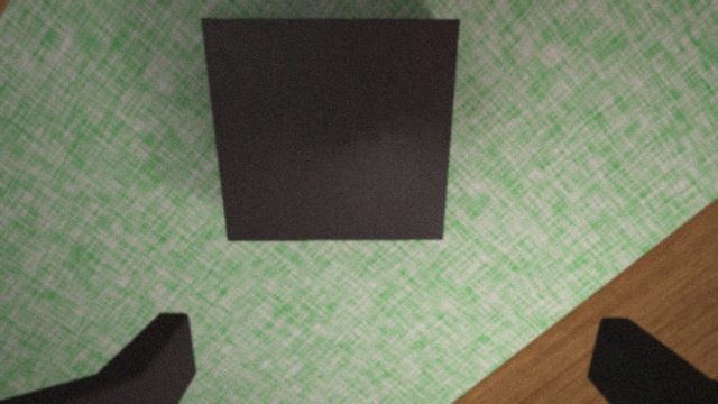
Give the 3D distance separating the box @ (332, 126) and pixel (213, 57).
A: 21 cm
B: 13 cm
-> B
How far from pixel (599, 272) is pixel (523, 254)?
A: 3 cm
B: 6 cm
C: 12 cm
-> C
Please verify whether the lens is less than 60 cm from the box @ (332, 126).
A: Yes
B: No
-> A
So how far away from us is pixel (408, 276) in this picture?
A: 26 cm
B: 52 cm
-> B
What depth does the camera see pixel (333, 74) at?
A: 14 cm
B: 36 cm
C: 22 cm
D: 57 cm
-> B
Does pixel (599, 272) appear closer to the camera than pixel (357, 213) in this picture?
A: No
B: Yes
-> A
